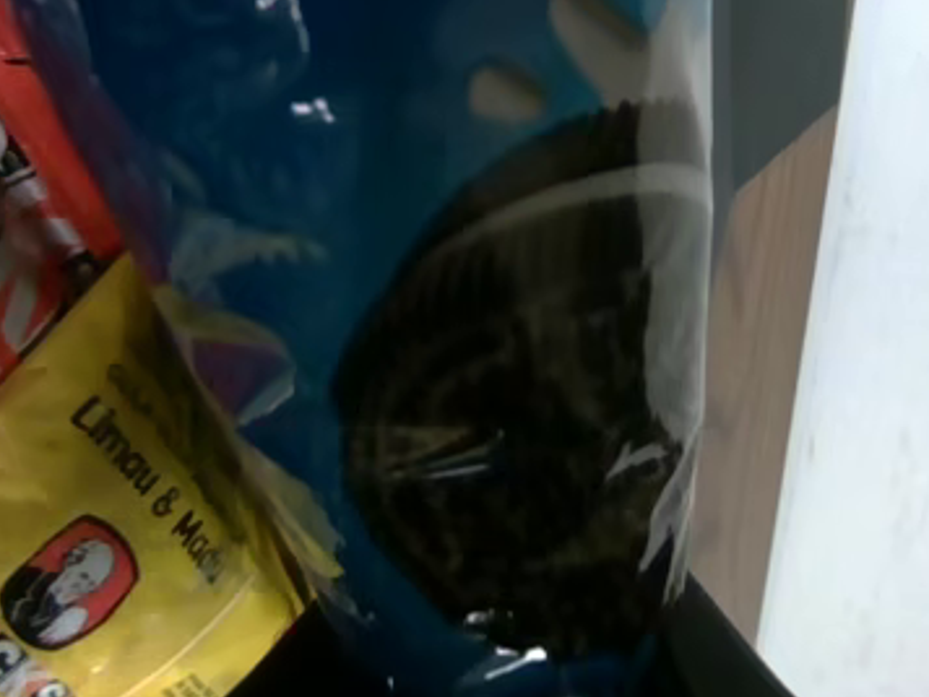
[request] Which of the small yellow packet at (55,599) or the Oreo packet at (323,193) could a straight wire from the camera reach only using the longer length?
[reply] The small yellow packet
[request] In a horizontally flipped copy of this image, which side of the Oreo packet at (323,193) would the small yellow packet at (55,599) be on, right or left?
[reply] Right
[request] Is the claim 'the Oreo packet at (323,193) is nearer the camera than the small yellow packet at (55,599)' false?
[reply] No
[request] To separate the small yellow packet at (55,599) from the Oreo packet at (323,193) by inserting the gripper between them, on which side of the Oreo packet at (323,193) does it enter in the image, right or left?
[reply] Left
